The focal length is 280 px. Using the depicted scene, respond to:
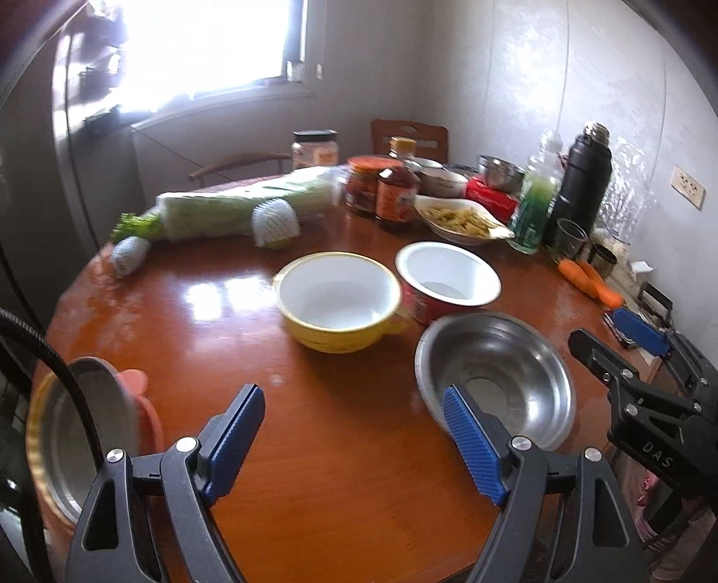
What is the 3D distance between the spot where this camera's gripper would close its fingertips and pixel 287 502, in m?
0.11

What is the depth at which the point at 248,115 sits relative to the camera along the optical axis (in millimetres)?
989

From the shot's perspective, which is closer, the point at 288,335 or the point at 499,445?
the point at 499,445

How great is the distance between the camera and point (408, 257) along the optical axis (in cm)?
28.4

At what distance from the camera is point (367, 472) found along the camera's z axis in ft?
0.57

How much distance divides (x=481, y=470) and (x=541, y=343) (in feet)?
0.66

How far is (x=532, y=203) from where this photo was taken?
0.37 meters

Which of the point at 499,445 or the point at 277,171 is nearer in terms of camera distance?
the point at 499,445

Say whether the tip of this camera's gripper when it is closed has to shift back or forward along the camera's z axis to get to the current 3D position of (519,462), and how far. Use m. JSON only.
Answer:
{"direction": "back", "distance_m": 0.067}

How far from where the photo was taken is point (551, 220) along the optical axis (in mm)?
432

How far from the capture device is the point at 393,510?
154mm

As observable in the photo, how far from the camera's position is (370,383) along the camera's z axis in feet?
0.76

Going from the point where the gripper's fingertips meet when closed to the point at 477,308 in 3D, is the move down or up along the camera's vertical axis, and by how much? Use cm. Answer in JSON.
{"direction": "up", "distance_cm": 3.9}

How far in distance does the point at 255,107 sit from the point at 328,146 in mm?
886

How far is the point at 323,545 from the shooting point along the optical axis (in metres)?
0.13

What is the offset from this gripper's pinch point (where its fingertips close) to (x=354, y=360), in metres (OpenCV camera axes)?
(-0.001, 0.008, 0.118)

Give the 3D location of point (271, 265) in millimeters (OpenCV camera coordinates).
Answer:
(-113, -63, 351)

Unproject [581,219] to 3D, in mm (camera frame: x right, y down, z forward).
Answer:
(440, -184, 382)

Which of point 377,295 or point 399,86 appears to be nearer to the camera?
point 377,295

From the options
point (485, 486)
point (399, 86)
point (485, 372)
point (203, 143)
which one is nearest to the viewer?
point (485, 486)

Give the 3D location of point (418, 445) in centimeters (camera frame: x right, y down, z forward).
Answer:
(4.8, 10.1, 19.1)

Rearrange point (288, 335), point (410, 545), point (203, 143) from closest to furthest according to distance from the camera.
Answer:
point (410, 545) → point (288, 335) → point (203, 143)

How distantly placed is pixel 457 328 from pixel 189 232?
405 mm

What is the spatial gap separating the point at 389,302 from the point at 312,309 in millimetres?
80

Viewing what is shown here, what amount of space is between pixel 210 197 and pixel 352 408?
0.35 m

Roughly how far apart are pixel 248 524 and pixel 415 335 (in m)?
0.23

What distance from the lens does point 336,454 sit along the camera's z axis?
184 mm
